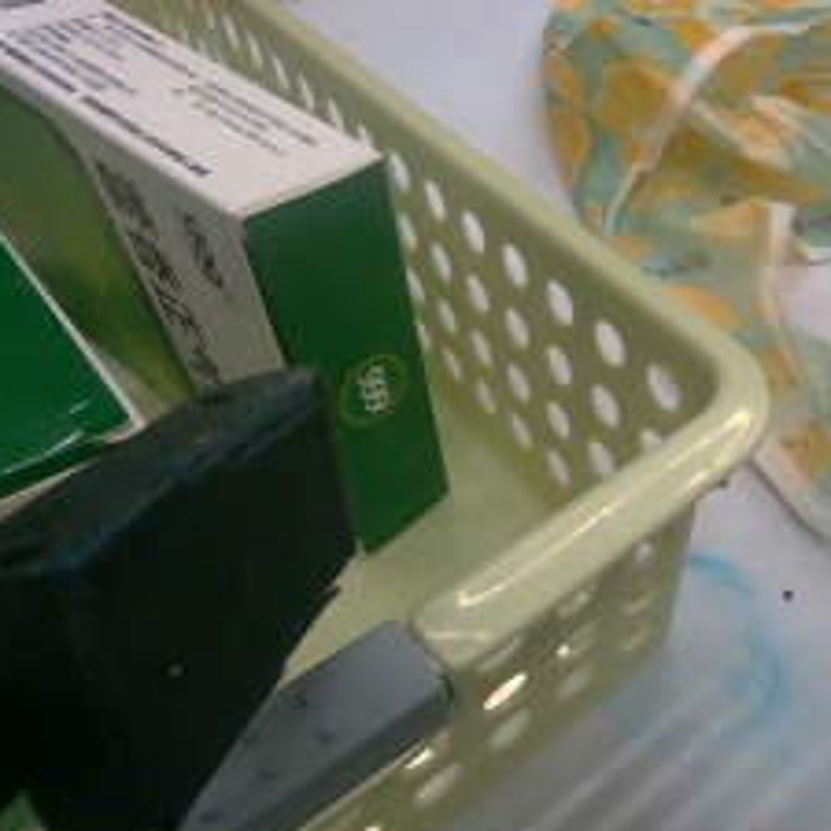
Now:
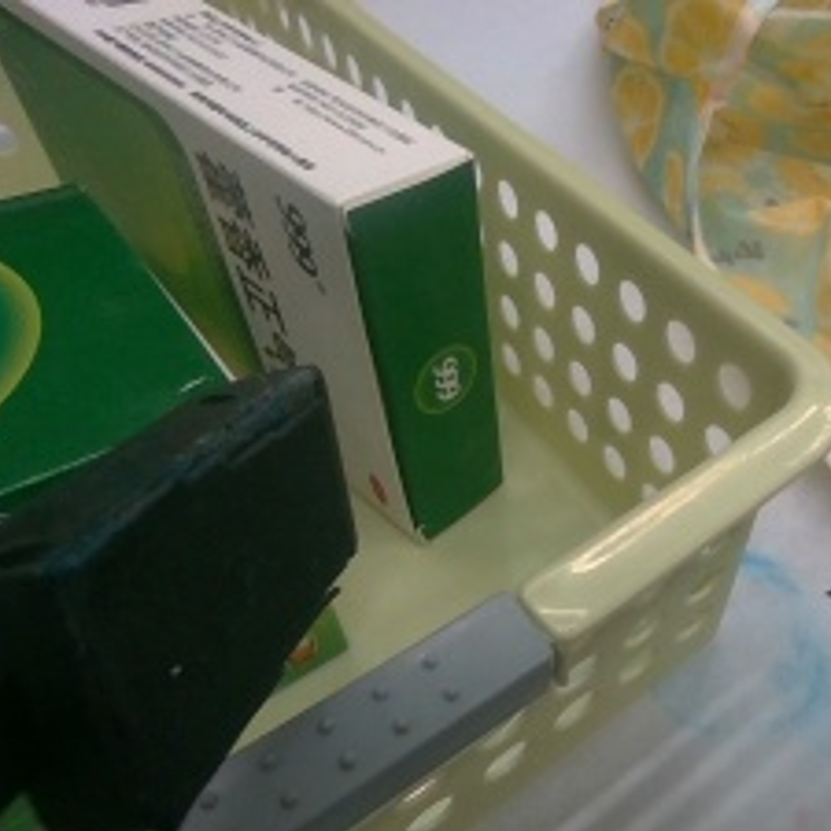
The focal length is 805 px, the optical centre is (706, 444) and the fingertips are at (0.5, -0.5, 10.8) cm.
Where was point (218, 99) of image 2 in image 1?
[111, 104]
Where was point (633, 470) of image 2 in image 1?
[576, 476]
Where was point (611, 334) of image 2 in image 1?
[543, 337]
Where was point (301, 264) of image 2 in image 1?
[207, 275]
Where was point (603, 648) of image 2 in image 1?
[532, 664]
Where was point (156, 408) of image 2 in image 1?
[38, 433]
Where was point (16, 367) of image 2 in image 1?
out of view
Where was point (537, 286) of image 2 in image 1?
[470, 289]
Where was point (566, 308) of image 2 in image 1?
[500, 311]
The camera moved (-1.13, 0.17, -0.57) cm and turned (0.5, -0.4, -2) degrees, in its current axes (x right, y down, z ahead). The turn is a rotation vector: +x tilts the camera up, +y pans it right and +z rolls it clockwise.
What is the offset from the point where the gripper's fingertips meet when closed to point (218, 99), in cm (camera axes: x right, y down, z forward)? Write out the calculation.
Same point in image 1: (111, 104)
Lens distortion: small
Corrected for the turn = (111, 104) rotated by (-0.5, 0.4, 2) degrees = (134, 94)
Shift in x = 134 - 218 = -84 px
Pixels from centre = 134 - 706 = -572 px
Depth = (focal length * move right - pixels from centre * move ahead) / shift = (805 * (-1.13) - (-572) * (-0.57)) / (-84) = (-909.65 - 326.04) / (-84) = -1235.69 / (-84) = 14.7 cm
Right of the camera = (x - centre x) * depth / focal length = (218 - 706) * 14.7 / 805 = -8.9 cm
Down from the camera = (y - centre y) * depth / focal length = (99 - 444) * 14.7 / 805 = -6.3 cm
Offset = (right, down, depth) - fingertips = (-8.9, -6.3, 14.7) - (0.5, -0.5, 10.8) = (-9.4, -5.8, 3.9) cm
Between the fingers? no
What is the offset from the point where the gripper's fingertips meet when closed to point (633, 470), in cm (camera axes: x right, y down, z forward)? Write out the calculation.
Same point in image 1: (576, 476)
Lens distortion: small
Corrected for the turn = (576, 476) rotated by (-0.5, 0.4, 2) degrees = (581, 479)
Shift in x = 581 - 633 = -52 px
Pixels from centre = 581 - 706 = -125 px
Depth = (focal length * move right - pixels from centre * move ahead) / shift = (805 * (-1.13) - (-125) * (-0.57)) / (-52) = (-909.65 - 71.25) / (-52) = -980.9 / (-52) = 18.9 cm
Right of the camera = (x - centre x) * depth / focal length = (633 - 706) * 18.9 / 805 = -1.7 cm
Down from the camera = (y - centre y) * depth / focal length = (470 - 444) * 18.9 / 805 = 0.6 cm
Offset = (right, down, depth) - fingertips = (-1.7, 0.6, 18.9) - (0.5, -0.5, 10.8) = (-2.2, 1.1, 8.1) cm
Between the fingers? no
